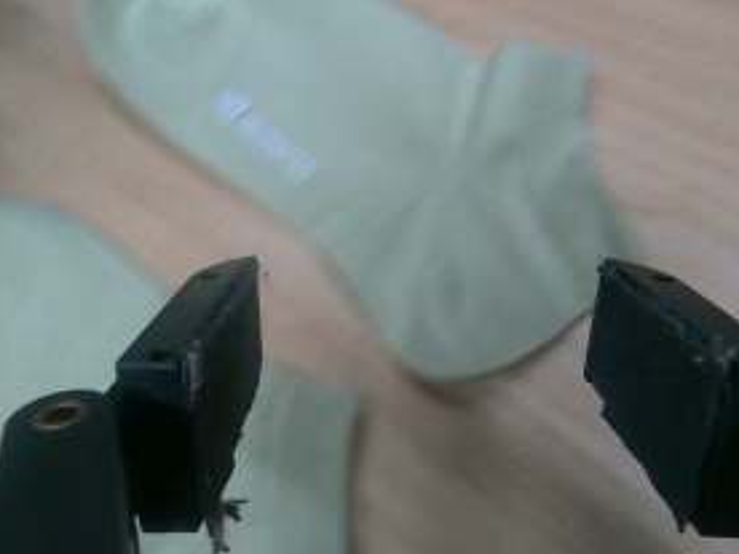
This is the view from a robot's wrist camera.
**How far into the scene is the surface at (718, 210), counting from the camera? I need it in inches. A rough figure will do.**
Maybe 6 inches.

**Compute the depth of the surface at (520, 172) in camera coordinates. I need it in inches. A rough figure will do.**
Estimated at 6 inches.

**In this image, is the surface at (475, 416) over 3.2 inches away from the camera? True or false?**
True

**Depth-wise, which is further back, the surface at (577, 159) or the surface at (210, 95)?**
My answer is the surface at (210, 95).

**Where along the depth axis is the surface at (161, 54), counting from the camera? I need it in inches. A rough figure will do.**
Somewhere near 8 inches.

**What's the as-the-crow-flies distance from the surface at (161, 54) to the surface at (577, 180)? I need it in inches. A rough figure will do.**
It's about 6 inches.

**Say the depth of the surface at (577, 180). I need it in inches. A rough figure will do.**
It's about 6 inches away.

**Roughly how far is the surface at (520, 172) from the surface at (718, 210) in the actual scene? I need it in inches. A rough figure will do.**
2 inches or so.

